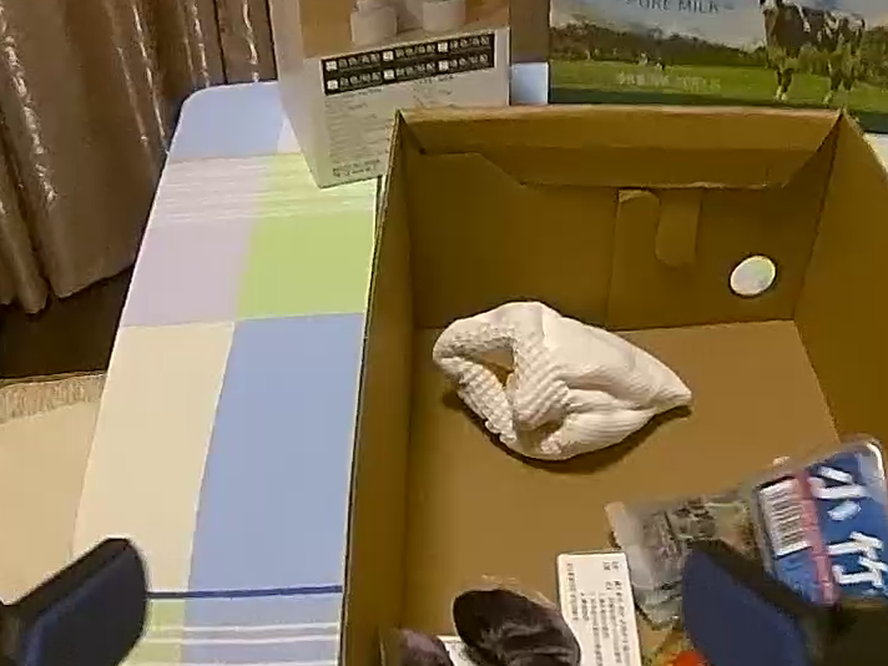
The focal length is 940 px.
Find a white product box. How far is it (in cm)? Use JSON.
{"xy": [388, 8], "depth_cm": 52.7}
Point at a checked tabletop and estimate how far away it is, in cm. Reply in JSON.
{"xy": [243, 332], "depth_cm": 49.6}
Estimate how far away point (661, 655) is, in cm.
32.0
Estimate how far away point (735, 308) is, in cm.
47.1
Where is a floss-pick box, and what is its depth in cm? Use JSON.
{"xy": [841, 524], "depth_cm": 31.9}
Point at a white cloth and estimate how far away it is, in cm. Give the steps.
Pixel: (560, 383)
Opposite edges: (436, 339), (645, 429)
Span in pixels = √((645 − 436)² + (429 − 339)²) = 228 px
Real span ≈ 10.2 cm
Distance = focal length × real span / span in pixels = 940 × 10.2 / 228 = 42.1 cm
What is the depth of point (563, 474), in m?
0.413
